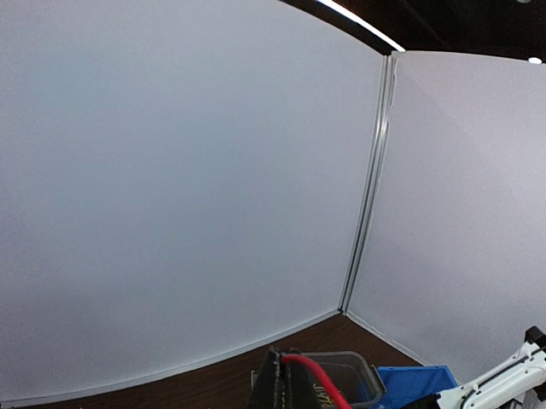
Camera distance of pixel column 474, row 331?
approximately 67.7 cm
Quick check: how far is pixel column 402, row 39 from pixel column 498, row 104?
approximately 324.8 cm
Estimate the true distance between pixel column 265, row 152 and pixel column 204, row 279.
approximately 33.1 cm
